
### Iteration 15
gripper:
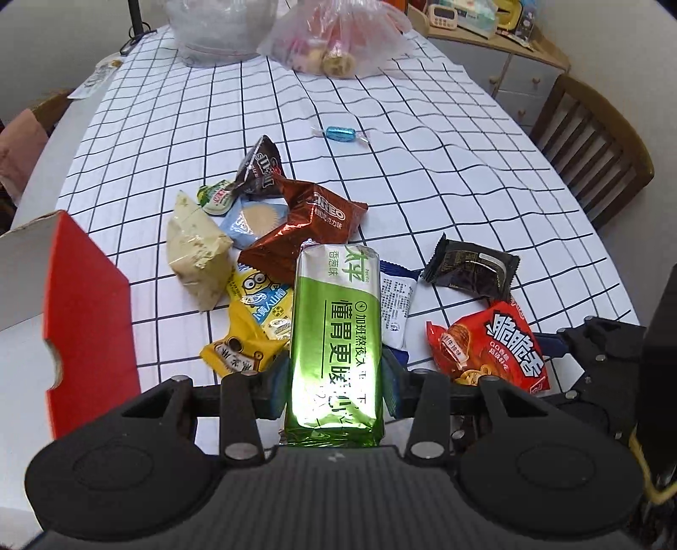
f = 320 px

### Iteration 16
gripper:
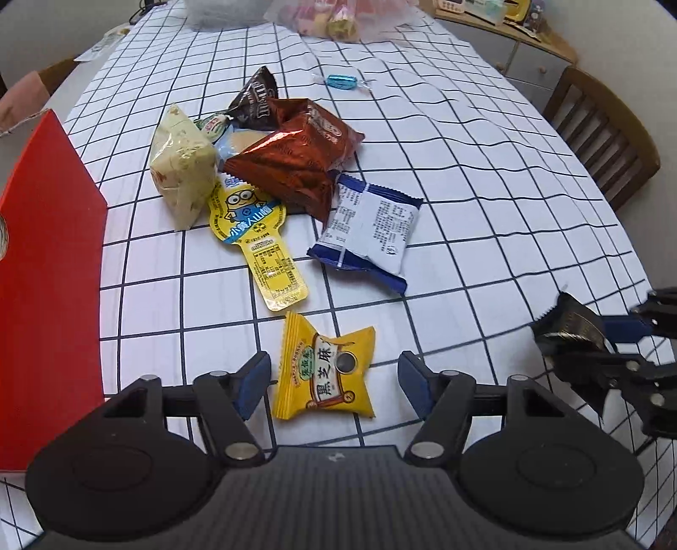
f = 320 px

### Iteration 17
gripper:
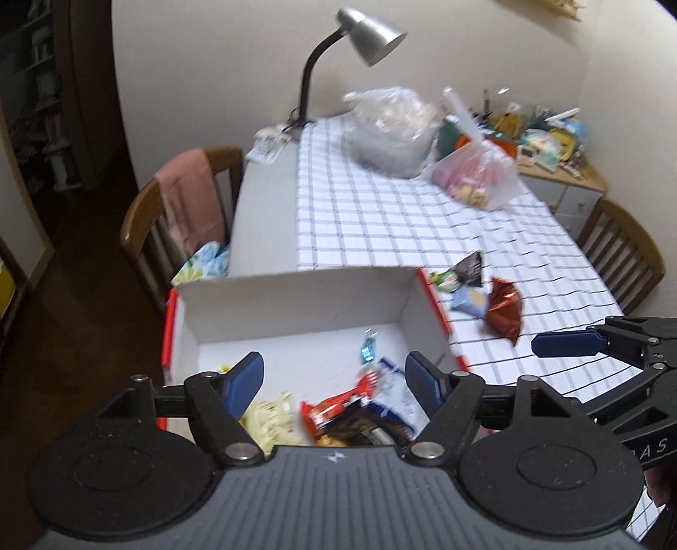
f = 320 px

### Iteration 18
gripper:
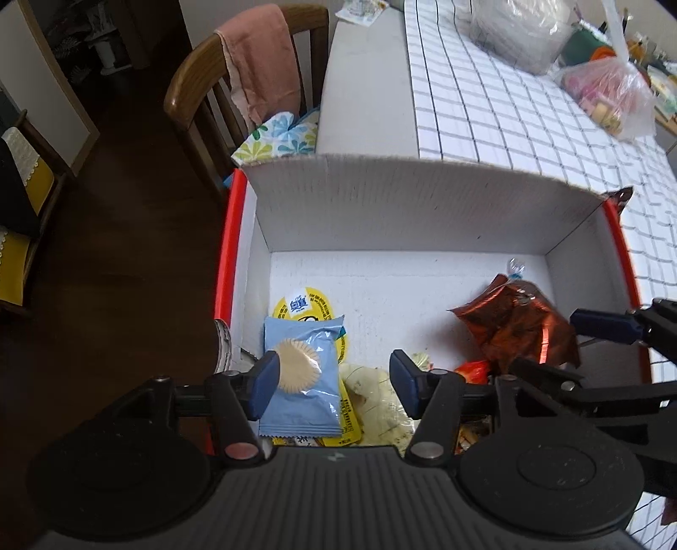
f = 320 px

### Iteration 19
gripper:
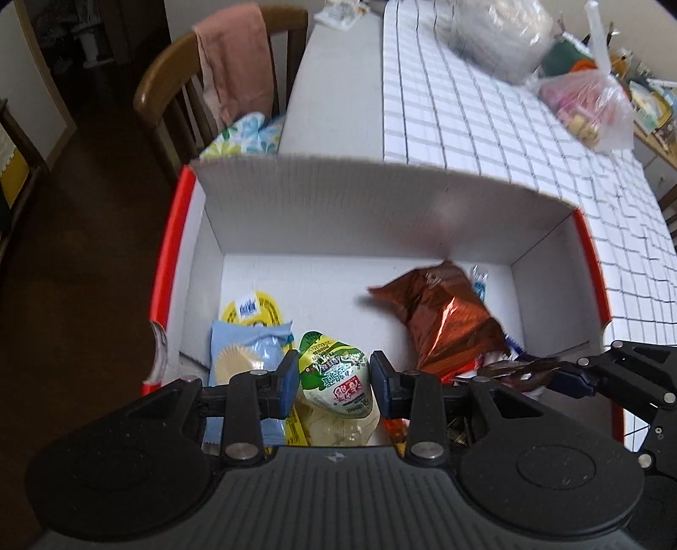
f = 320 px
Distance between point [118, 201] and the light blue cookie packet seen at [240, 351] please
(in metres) 1.308
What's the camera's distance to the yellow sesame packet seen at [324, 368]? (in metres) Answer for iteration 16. 0.163
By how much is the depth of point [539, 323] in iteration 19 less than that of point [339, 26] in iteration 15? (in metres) 0.114
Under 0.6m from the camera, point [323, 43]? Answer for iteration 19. Yes
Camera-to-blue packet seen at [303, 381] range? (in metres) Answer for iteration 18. 0.196
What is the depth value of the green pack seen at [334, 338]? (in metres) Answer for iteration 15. 0.138
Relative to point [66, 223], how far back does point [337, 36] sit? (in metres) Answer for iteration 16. 0.234
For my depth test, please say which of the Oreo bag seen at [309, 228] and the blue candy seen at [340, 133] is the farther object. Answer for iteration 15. blue candy
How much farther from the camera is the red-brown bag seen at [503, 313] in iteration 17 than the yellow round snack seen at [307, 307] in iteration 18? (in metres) 0.171
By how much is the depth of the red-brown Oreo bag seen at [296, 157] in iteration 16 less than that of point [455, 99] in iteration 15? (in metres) 0.231
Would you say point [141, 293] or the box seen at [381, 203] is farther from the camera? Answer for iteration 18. point [141, 293]
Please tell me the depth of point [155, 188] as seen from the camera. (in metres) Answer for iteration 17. 0.598
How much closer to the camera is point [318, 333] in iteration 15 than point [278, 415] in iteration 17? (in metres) 0.145
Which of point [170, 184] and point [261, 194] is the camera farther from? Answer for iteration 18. point [170, 184]
